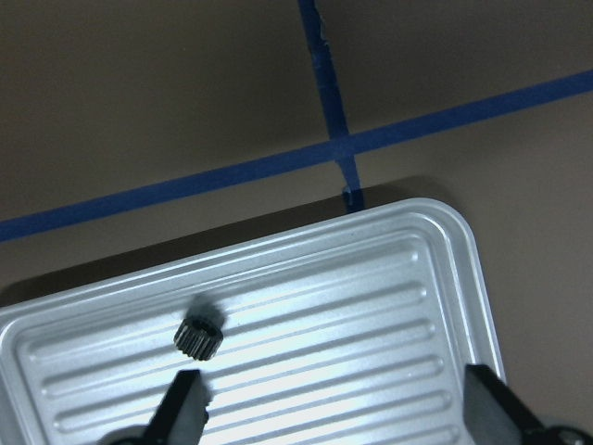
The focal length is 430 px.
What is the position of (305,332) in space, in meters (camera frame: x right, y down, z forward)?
(0.004, 0.056, 0.224)

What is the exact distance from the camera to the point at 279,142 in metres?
0.216

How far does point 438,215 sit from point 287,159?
3.13 inches

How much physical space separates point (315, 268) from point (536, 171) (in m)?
0.123

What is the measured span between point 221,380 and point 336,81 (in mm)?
164

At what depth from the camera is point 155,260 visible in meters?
0.221

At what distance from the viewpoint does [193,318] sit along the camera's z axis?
0.221 metres

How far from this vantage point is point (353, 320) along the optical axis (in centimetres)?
22.4

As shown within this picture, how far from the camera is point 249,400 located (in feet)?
0.747

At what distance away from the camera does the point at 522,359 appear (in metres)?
0.229

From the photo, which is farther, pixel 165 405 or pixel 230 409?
pixel 230 409

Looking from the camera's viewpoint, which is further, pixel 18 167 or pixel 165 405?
pixel 18 167

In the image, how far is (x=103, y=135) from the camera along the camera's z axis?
21.4 cm

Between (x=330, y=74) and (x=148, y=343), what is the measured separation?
16.5 cm

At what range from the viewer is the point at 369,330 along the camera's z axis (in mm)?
224

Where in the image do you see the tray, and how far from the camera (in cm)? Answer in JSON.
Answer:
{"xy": [454, 242], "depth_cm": 21.3}

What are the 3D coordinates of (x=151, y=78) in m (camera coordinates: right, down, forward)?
(-0.072, -0.072, 0.212)

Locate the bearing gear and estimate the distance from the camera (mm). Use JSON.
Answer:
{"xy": [199, 337], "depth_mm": 210}
